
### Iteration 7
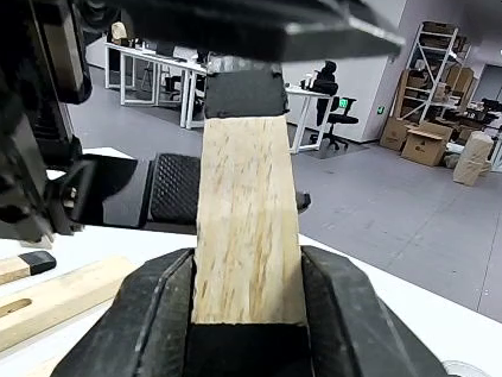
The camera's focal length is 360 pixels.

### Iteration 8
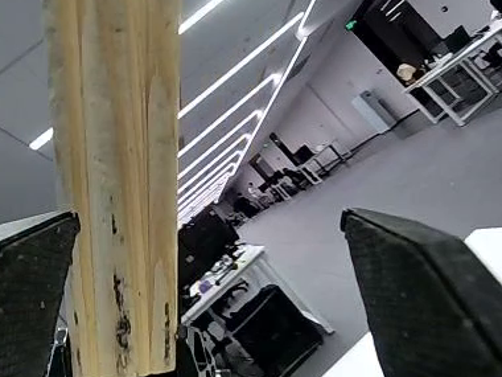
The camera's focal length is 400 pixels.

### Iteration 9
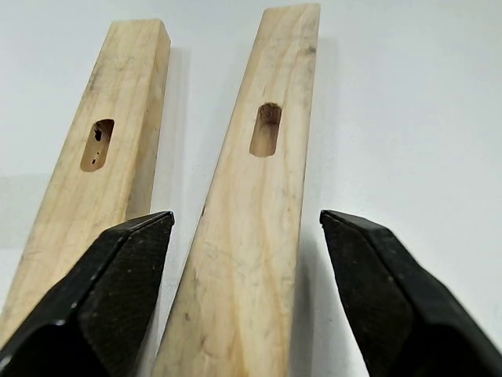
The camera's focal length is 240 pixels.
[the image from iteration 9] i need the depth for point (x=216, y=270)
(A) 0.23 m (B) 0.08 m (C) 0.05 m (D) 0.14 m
B
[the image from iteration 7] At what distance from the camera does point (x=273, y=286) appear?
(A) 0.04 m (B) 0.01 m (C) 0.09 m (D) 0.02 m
C
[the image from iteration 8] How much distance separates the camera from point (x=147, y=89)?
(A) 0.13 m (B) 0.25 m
A
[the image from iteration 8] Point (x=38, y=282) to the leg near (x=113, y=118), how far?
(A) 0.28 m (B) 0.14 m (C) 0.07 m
C
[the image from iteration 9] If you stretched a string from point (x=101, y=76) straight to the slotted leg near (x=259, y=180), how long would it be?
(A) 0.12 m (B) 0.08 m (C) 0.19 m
A
